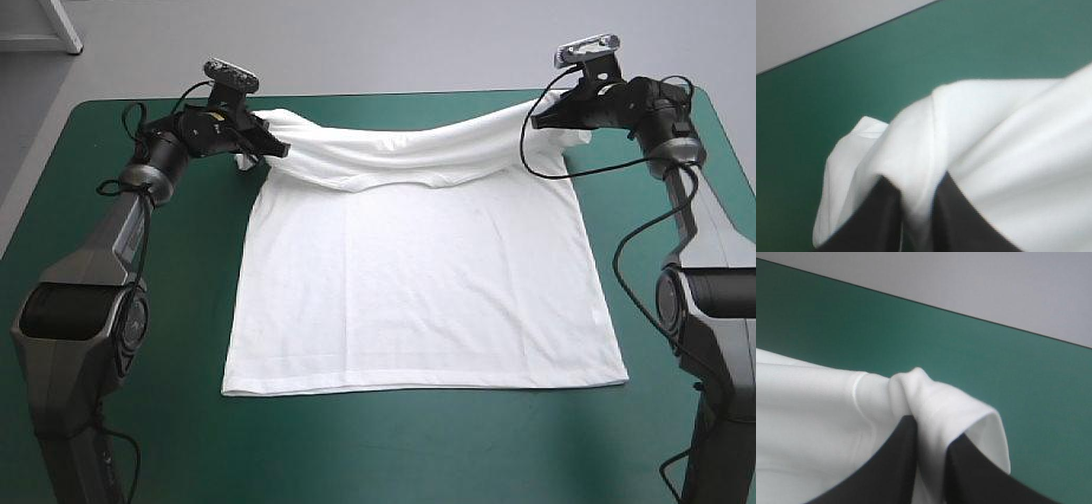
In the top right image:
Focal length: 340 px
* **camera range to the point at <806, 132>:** 10.3 inches.
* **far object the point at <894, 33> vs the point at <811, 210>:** The point at <894, 33>.
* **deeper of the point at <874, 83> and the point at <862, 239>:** The point at <874, 83>.
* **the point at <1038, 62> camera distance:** 10.4 inches.
